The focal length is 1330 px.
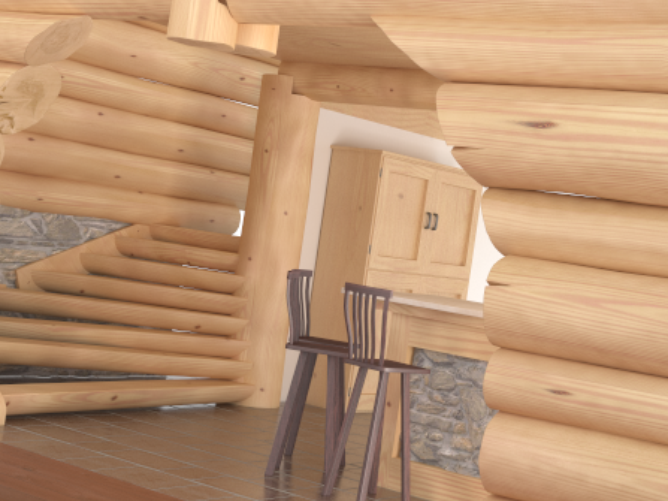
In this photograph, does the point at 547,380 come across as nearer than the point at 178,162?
Yes

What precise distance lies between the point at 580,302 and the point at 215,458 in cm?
365

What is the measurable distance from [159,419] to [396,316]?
247 centimetres

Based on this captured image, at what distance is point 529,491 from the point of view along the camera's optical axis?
619cm

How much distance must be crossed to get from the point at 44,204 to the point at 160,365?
5.72ft

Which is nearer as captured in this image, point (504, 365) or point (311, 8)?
point (504, 365)

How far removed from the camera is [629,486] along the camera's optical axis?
583 cm

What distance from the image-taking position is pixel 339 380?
9.29 meters

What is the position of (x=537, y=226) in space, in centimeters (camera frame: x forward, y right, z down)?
(635, 98, -12)

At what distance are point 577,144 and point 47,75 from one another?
4323 mm

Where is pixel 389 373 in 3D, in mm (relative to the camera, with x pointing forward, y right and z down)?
(8075, 339, 747)

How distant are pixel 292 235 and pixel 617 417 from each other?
6.08 m

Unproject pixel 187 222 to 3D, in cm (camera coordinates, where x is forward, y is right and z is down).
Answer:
(1268, -139, -27)

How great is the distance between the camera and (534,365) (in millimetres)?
6256

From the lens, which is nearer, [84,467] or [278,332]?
[84,467]

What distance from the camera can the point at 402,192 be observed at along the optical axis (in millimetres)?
12369

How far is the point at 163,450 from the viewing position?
8962 millimetres

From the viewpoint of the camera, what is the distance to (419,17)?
22.6 ft

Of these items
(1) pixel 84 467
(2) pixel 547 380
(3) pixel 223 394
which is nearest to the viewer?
(2) pixel 547 380

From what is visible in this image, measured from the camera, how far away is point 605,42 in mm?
6142

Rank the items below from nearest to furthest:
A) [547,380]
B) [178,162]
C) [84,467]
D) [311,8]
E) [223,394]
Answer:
[547,380], [311,8], [84,467], [223,394], [178,162]

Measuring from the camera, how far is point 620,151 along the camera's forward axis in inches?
234

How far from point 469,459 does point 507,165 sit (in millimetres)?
2663
